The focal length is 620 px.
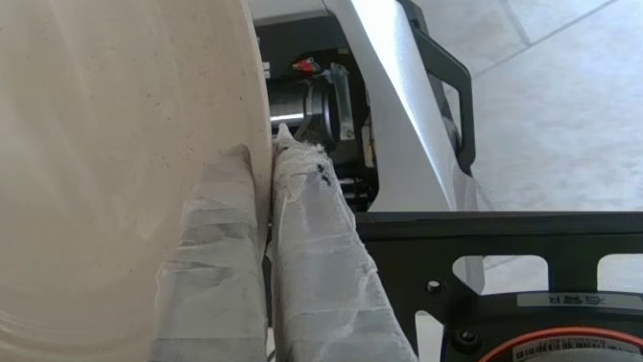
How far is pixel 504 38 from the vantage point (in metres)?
1.060

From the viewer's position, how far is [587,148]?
1.099 m

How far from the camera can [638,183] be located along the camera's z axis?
3.621ft

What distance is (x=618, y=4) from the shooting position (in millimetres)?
1012

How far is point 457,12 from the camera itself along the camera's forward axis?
105.9 cm

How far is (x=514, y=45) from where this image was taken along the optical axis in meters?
1.060

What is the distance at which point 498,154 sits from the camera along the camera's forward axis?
44.69 inches
